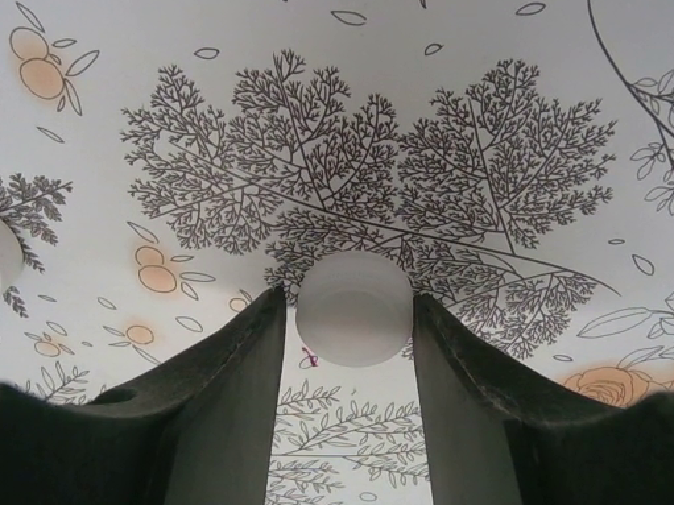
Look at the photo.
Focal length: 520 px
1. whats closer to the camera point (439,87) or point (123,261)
point (439,87)
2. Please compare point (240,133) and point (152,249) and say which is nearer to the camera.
point (240,133)
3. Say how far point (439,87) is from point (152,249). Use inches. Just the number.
3.5
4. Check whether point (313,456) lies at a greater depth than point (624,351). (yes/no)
yes
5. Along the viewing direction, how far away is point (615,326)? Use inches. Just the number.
5.8
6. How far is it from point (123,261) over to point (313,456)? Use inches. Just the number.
3.9
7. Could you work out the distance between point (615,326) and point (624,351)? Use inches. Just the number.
0.4
